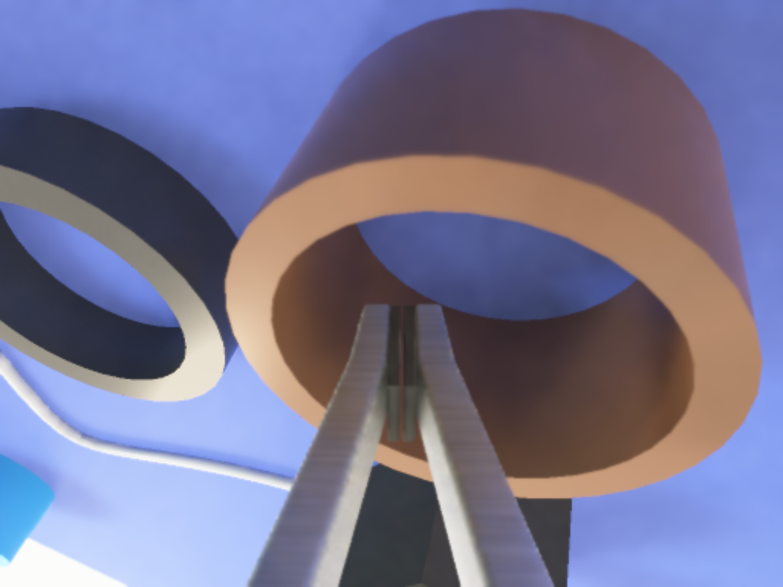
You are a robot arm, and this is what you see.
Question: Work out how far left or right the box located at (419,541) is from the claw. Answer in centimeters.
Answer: Right by 0.7 centimetres

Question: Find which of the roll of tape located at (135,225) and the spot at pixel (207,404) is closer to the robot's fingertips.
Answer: The roll of tape located at (135,225)

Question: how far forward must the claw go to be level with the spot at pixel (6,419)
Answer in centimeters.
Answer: 11.5 centimetres

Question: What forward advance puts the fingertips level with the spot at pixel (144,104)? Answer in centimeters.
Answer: 4.4 centimetres

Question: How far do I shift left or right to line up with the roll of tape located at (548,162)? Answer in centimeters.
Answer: Right by 1.8 centimetres

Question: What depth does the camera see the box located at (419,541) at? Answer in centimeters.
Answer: 19.0 centimetres

